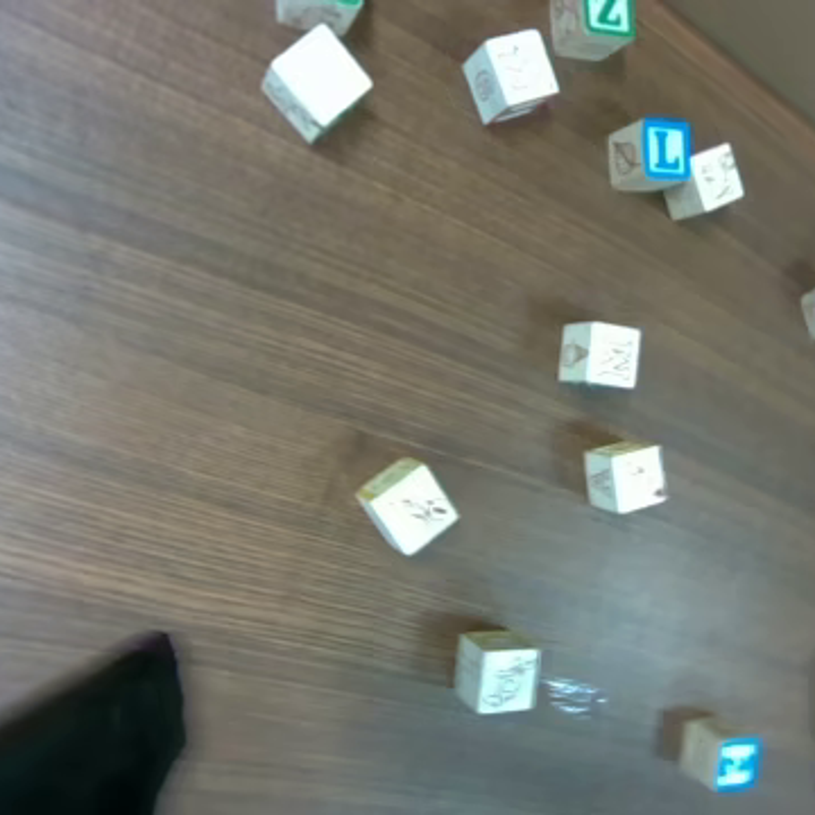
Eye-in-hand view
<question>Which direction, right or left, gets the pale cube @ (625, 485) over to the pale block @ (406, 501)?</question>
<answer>left</answer>
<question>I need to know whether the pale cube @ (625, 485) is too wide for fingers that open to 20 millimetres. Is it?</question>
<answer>Yes.</answer>
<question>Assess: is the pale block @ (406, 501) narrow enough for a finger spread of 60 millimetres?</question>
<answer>Yes.</answer>
